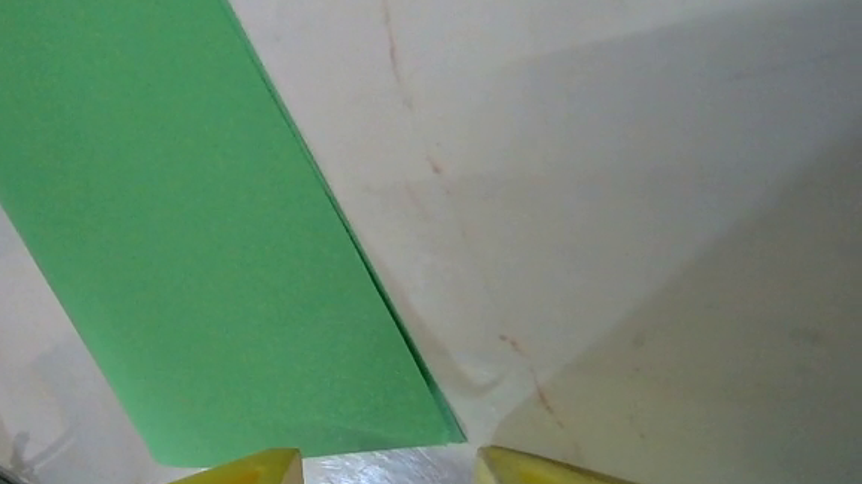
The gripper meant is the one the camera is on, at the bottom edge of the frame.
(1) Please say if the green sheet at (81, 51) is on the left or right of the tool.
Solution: left
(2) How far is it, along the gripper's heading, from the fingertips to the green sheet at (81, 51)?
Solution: approximately 1.4 inches
